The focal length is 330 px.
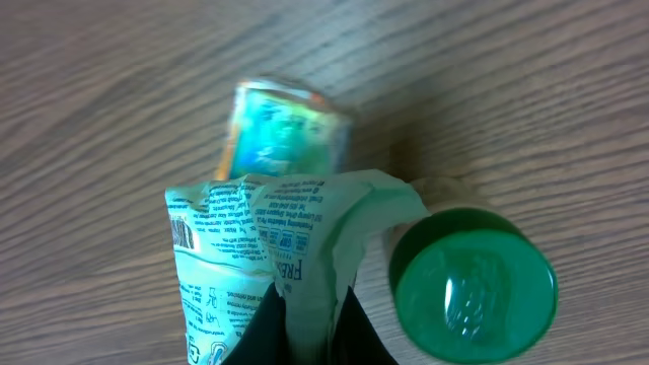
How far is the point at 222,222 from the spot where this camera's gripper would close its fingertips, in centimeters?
4.2

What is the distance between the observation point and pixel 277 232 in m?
0.085

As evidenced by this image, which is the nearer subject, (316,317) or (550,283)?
(316,317)

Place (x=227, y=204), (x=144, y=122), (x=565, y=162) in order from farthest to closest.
1. (x=144, y=122)
2. (x=565, y=162)
3. (x=227, y=204)

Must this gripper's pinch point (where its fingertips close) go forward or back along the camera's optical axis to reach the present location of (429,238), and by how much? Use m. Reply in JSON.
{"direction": "forward", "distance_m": 0.041}

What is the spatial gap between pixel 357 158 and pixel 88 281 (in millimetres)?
230

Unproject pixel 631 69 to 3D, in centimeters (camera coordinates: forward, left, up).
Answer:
(17.9, -17.0, 6.1)

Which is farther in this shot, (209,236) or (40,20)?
(40,20)

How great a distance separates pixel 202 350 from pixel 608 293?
0.252 m

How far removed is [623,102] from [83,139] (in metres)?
0.336

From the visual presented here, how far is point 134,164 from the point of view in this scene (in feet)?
0.737

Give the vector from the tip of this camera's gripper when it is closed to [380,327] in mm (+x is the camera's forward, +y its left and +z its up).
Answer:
(145, -44, -73)

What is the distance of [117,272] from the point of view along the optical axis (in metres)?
0.251

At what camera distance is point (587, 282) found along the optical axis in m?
0.214

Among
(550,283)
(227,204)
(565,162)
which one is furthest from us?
(565,162)

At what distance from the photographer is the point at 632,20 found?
0.568 ft

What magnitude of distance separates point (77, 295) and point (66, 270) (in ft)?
0.076

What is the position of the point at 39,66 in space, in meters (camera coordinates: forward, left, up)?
(0.212, 0.184, 0.075)

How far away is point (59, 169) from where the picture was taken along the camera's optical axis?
0.232m

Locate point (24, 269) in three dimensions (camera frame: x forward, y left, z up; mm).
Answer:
(258, 235, -70)

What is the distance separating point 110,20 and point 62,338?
0.846ft

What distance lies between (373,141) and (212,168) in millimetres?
108

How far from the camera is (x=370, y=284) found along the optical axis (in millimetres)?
231

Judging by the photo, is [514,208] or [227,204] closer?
[227,204]

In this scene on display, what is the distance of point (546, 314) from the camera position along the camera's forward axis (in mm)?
132

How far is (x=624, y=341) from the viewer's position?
0.223 metres

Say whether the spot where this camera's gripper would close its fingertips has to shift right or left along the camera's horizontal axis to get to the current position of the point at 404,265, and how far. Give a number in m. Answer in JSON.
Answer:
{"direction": "right", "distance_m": 0.035}
